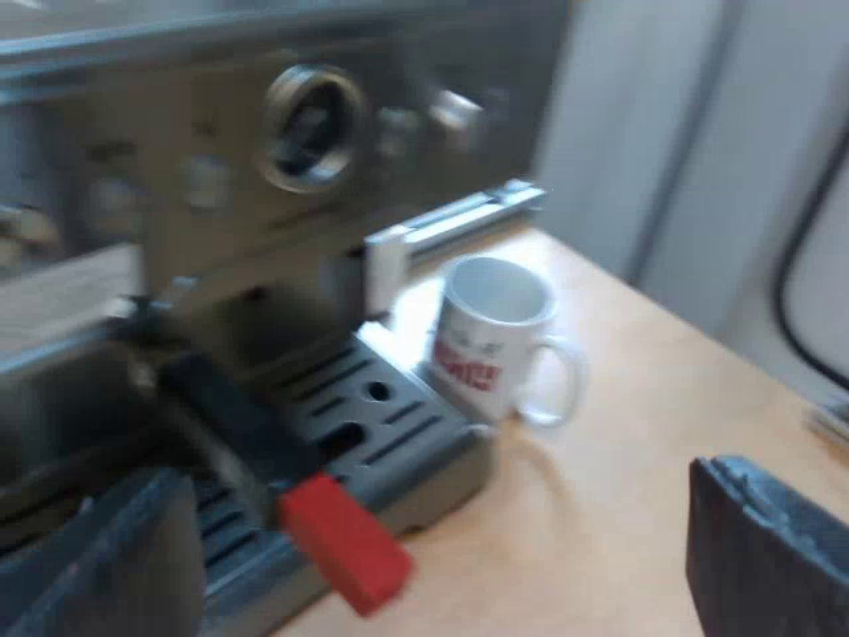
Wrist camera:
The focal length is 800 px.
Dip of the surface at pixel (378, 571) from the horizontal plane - 4°
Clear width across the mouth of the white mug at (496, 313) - 0.078 metres
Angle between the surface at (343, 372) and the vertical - 90°
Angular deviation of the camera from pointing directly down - 53°
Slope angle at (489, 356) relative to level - 87°
